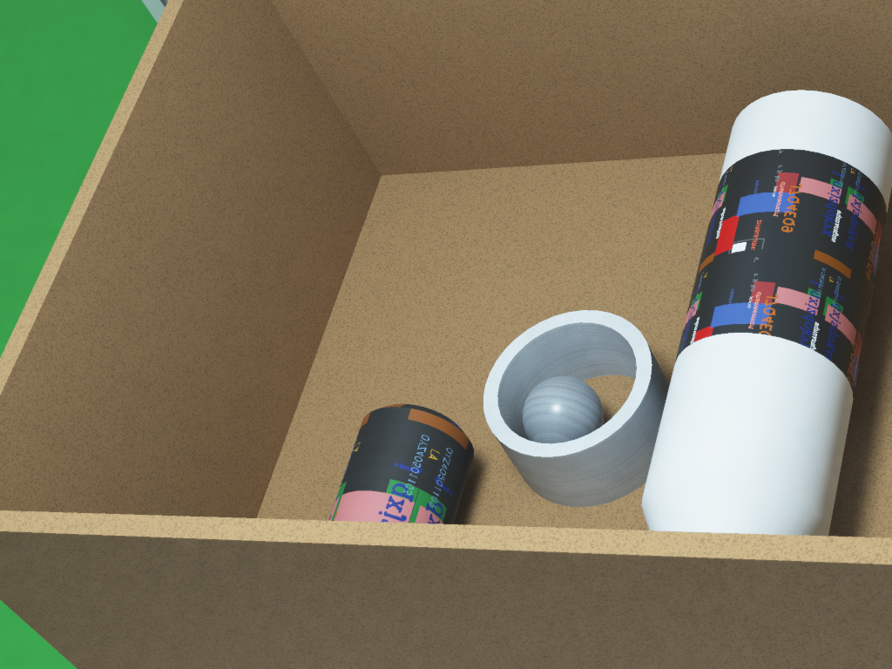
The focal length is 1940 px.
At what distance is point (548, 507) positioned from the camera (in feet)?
3.321

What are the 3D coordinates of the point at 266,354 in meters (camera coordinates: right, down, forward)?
(-0.102, 0.012, 1.101)

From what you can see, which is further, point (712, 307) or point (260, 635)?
point (712, 307)

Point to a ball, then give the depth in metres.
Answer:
(562,410), 0.996 metres

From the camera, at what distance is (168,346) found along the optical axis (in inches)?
40.06

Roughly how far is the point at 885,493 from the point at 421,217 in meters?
0.367

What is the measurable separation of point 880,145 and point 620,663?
13.60 inches

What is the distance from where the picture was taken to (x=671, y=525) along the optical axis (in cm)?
88.6

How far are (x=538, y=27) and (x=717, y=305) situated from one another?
0.220m

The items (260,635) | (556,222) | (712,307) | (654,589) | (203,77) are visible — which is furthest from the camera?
(556,222)

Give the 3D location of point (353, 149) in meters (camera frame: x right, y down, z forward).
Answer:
(-0.057, -0.114, 1.191)

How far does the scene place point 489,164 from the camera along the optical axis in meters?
1.183

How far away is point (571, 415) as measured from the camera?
0.996 m

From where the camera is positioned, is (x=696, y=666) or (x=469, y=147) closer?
(x=696, y=666)

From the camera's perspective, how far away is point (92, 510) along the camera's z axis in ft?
3.146

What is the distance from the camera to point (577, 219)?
3.707 feet

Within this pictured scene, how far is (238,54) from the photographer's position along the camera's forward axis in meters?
1.081

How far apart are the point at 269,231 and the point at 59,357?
201 mm
